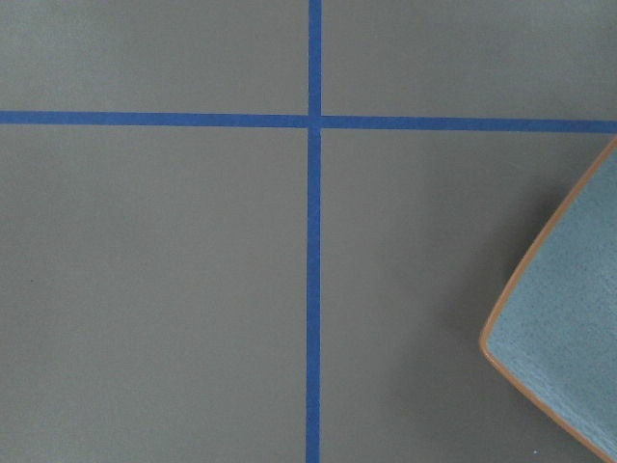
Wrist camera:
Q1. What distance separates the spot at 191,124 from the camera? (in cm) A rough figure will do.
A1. Estimated at 34 cm.

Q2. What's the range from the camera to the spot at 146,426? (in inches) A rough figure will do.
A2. The depth is 13 in.

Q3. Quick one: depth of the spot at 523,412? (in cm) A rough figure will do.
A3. Close to 34 cm.

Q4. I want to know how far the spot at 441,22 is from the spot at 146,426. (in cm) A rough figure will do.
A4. I'd say 38 cm.

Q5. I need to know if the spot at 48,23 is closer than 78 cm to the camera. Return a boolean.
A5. True

